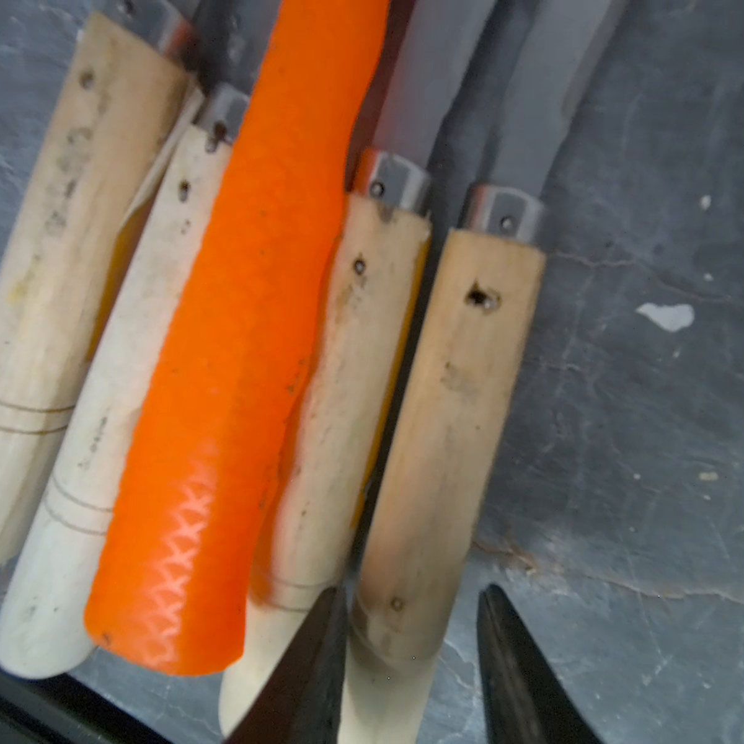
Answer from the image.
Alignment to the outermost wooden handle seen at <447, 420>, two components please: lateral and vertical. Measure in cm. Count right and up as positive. (1, 4)
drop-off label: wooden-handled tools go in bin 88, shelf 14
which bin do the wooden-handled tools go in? bin 88
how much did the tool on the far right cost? can't tell from the photo.
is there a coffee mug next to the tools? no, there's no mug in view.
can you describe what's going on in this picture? several tools with pale wooden handles and flat metal blades are lying side by side on a dark, scuffed surface, with a bright orange handle among them. two dark gripper fingers reach in from the bottom edge, around the end of the rightmost handle.
